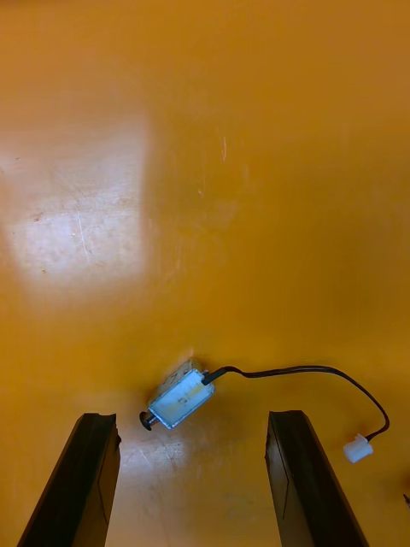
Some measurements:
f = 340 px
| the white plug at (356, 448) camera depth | 11.4 cm. |
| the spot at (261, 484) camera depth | 12.3 cm. |
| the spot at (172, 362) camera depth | 11.8 cm. |
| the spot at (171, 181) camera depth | 11.0 cm. |
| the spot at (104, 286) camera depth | 11.6 cm. |
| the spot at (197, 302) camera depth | 11.5 cm. |
